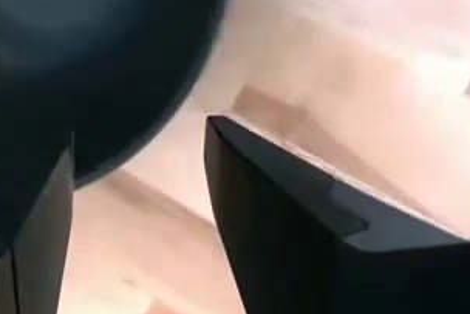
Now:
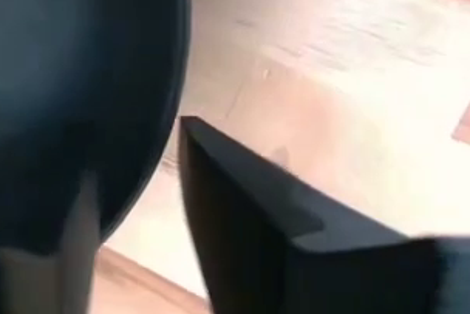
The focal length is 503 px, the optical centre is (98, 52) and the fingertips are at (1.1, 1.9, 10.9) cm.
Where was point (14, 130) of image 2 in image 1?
[59, 63]
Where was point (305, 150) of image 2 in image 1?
[327, 97]
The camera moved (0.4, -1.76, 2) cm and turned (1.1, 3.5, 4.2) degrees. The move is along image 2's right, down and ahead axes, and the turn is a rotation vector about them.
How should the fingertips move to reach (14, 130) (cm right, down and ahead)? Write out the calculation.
In image 1: (59, 63)
Lens distortion: small
Without the rotation = (59, 63) rotated by (-1.1, -3.5, -4.2) degrees = (29, 77)
Parallax in y = 77 - 130 = -53 px
Pixels from centre = 77 - 52 = 25 px
Depth = (focal length * move down - pixels from centre * move ahead) / parallax = (503 * (-1.76) - 25 * 2) / (-53) = (-885.28 - 50) / (-53) = -935.28 / (-53) = 17.6 cm
Right of the camera = (x - centre x) * depth / focal length = (14 - 98) * 17.6 / 503 = -2.9 cm
Down from the camera = (y - centre y) * depth / focal length = (130 - 52) * 17.6 / 503 = 2.7 cm
Offset = (right, down, depth) - fingertips = (-2.9, 2.7, 17.6) - (1.1, 1.9, 10.9) = (-4.0, 0.8, 6.7) cm
Between the fingers? no
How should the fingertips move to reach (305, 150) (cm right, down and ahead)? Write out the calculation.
In image 1: (327, 97)
Lens distortion: small
Without the rotation = (327, 97) rotated by (-1.1, -3.5, -4.2) degrees = (294, 90)
Parallax in y = 90 - 150 = -60 px
Pixels from centre = 90 - 52 = 38 px
Depth = (focal length * move down - pixels from centre * move ahead) / parallax = (503 * (-1.76) - 38 * 2) / (-60) = (-885.28 - 76) / (-60) = -961.28 / (-60) = 16.0 cm
Right of the camera = (x - centre x) * depth / focal length = (305 - 98) * 16.0 / 503 = 6.6 cm
Down from the camera = (y - centre y) * depth / focal length = (150 - 52) * 16.0 / 503 = 3.1 cm
Offset = (right, down, depth) - fingertips = (6.6, 3.1, 16.0) - (1.1, 1.9, 10.9) = (5.5, 1.2, 5.1) cm
Between the fingers? no
